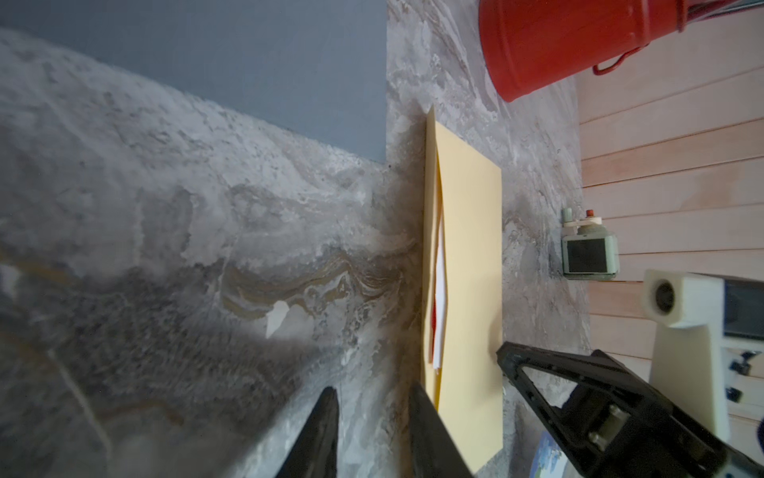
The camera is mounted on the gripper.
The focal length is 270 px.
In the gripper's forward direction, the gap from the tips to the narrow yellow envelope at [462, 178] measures 5 inches.
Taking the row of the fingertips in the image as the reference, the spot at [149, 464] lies below it.
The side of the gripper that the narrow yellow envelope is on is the right.
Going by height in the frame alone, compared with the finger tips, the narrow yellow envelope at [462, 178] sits higher.
